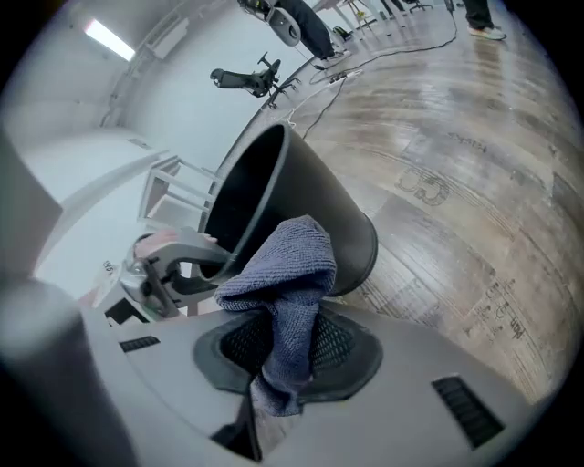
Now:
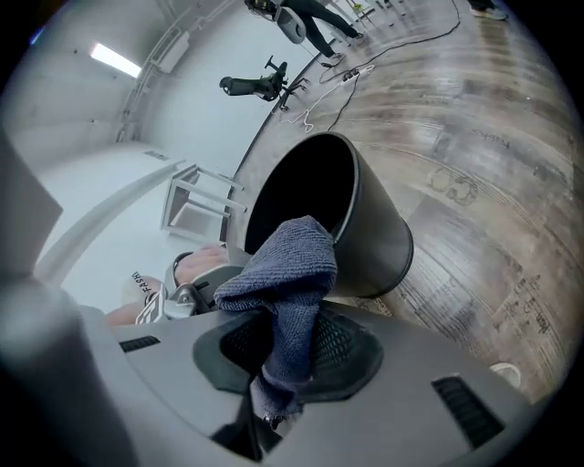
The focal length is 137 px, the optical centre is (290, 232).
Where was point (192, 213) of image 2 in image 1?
[171, 206]
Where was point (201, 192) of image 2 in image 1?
[181, 185]
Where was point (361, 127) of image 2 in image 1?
[339, 127]
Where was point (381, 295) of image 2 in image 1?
[344, 293]
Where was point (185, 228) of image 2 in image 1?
[162, 221]
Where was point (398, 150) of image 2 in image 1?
[370, 151]
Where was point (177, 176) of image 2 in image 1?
[156, 166]
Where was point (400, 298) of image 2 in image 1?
[361, 297]
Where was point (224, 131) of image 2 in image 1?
[211, 124]
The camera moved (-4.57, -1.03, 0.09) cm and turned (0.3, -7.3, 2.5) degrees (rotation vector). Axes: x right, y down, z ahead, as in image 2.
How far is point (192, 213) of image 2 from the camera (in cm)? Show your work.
In image 1: (171, 206)
Lens distortion: too large to triangulate
Depth by eye ≈ 172.2 cm
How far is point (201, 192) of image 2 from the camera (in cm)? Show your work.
In image 1: (181, 185)
Lens distortion: too large to triangulate
Depth by eye ≈ 115.8 cm
